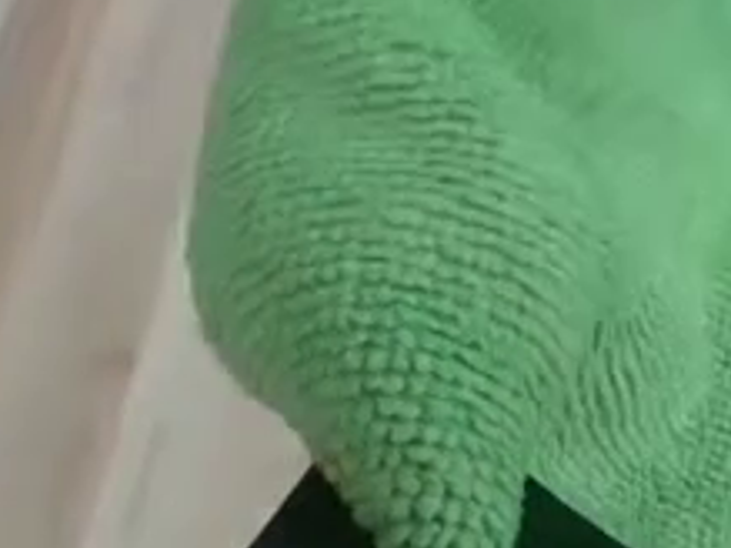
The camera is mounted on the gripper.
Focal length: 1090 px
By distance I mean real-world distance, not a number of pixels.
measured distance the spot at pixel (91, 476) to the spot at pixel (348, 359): 224 mm
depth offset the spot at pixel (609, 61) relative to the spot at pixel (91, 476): -163 mm
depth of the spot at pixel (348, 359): 94 mm
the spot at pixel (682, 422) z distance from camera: 128 mm
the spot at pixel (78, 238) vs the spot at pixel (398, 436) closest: the spot at pixel (398, 436)
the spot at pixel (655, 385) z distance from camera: 125 mm
